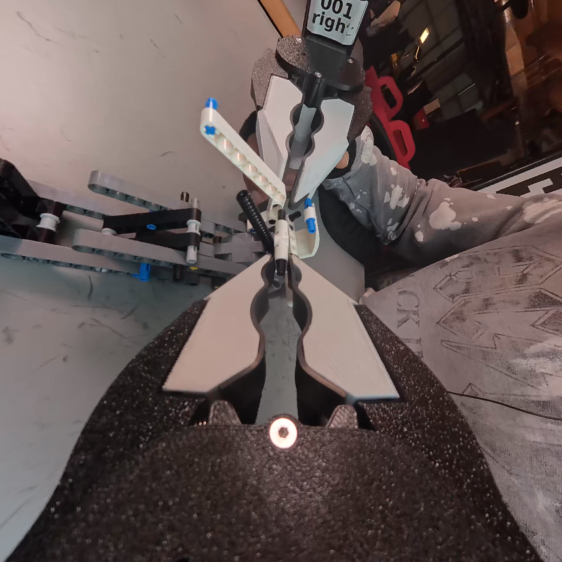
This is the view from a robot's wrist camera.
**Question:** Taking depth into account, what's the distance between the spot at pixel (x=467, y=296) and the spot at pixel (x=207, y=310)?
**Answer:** ~303 mm

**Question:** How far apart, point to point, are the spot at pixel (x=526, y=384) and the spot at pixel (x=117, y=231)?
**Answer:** ~334 mm

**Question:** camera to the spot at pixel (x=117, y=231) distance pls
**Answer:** ~128 mm

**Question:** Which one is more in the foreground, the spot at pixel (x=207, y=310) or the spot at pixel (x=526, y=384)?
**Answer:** the spot at pixel (x=207, y=310)

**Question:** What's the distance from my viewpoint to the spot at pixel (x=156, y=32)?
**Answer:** ~227 mm

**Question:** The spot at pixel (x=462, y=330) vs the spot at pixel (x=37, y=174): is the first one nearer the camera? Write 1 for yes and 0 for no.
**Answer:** 0

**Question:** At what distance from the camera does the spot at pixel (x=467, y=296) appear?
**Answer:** ~272 mm

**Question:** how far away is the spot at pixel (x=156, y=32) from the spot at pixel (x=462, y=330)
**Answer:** ~437 mm

